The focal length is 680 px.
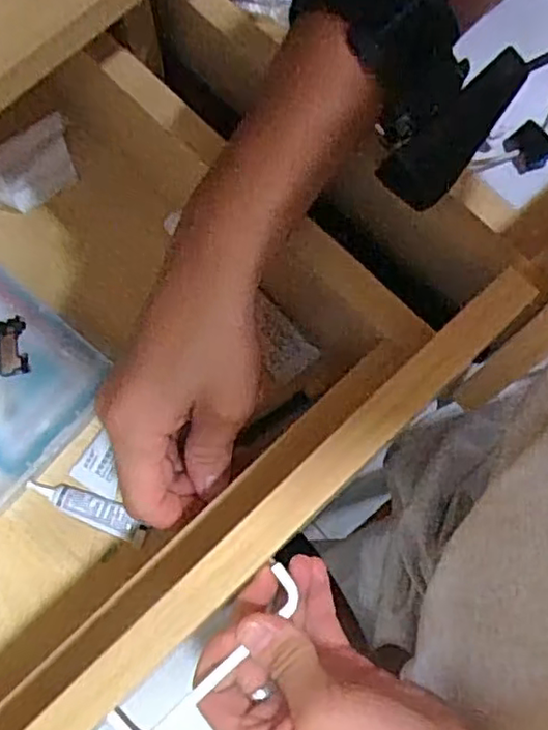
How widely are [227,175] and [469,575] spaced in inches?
8.32

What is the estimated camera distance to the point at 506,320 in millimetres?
275

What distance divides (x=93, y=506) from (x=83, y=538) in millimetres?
20

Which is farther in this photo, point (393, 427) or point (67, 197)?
point (67, 197)

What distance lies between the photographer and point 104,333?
389 mm

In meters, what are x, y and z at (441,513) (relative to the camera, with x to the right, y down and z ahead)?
(0.105, 0.093, 0.420)

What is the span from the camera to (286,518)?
24.7 centimetres

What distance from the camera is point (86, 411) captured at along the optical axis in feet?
1.21

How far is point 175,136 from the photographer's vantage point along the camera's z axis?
345 millimetres

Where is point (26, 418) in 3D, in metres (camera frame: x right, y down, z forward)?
(-0.139, 0.030, 0.373)

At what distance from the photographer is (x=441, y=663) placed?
30.8 cm

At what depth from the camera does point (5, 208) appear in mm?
421

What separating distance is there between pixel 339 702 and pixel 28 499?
201 millimetres

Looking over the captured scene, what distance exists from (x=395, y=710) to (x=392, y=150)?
24.4 centimetres

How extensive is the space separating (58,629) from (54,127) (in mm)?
300

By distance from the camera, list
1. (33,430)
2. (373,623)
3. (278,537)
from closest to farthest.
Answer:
(278,537) < (33,430) < (373,623)

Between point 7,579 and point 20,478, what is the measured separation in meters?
0.06

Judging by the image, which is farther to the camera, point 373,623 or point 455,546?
point 373,623

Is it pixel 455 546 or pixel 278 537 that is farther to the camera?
pixel 455 546

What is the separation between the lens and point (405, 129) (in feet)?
1.03

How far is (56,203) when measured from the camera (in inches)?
16.69

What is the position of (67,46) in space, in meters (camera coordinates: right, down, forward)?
(-0.091, -0.139, 0.305)

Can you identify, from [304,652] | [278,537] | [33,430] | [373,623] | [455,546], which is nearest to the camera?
[278,537]
